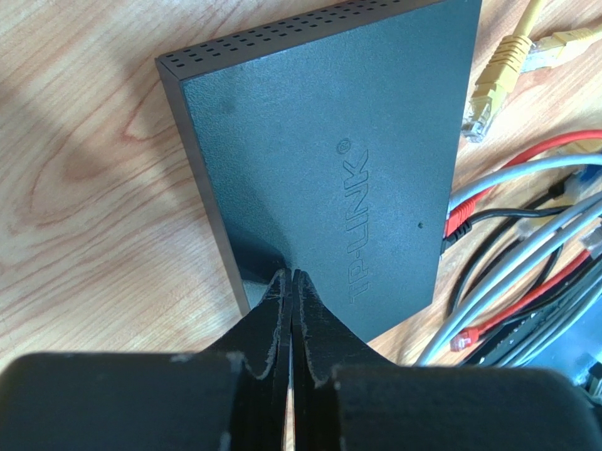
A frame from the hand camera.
Input: The spot at (599, 328) is it farther from camera than the spot at (78, 337)? Reply YES or NO.
Output: YES
Input: Quick one: depth of the spot at (65, 259), in mm? Roughly is fine.
Output: around 131 millimeters
Input: What is the range offset of the spot at (589, 349) behind the spot at (372, 20), in mm? Roughly is fine.
Output: around 578 millimeters
Input: Along the viewing direction, how far away is the spot at (412, 99), in mm? Roughly is fine.
Output: around 136 millimeters
Input: How far is the spot at (197, 124) from me, looking through this camera, in mm? Roughly is fine.
Output: around 103 millimeters
Input: What's the 3D distance the spot at (589, 349) to the spot at (372, 20), in mm? Roughly is fine.
Output: around 792 millimeters
